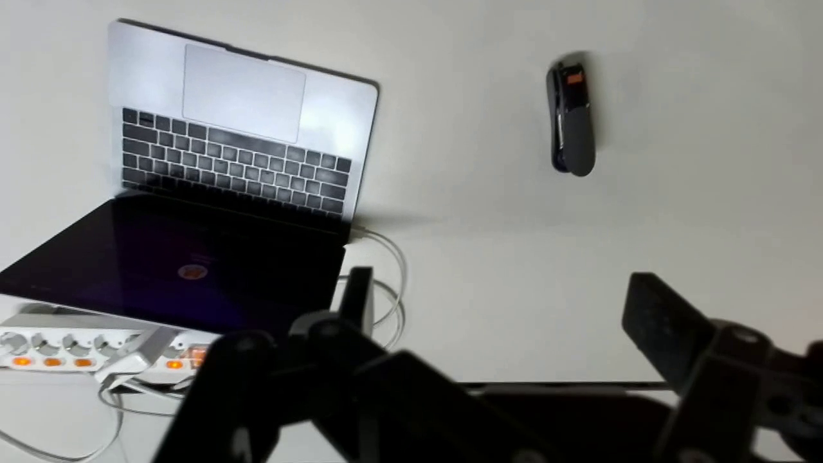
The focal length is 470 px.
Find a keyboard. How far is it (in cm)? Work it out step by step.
Location: (181, 155)
Edge pixels: (122, 147), (346, 190)
Size in pixels = √((346 - 122)² + (190 - 147)²) = 228 px
Real size ≈ 27.5 cm
Depth = focal length × real size / size in pixels = 470 × 27.5 / 228 = 56.7 cm
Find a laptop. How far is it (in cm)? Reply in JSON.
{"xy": [207, 253], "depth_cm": 54.4}
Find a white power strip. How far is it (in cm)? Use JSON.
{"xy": [53, 343], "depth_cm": 65.2}
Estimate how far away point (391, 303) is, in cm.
67.2
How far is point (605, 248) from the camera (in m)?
0.649
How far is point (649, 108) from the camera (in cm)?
57.5
